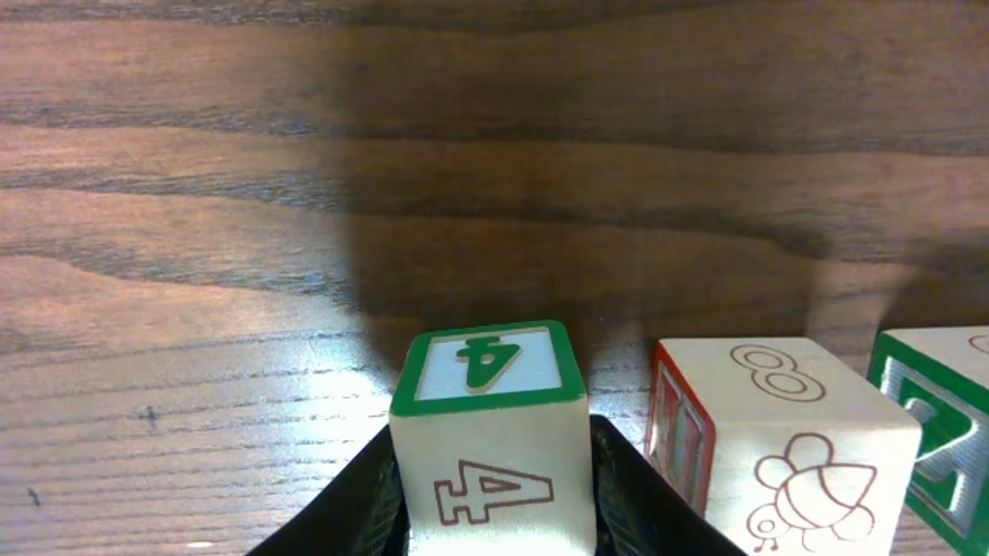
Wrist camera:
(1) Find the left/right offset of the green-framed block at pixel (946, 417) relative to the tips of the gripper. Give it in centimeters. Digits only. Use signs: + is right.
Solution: +7.8
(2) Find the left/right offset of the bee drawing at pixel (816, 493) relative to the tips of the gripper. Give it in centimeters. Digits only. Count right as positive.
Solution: +5.0
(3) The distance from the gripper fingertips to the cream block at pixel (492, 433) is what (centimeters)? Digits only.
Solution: 2.4
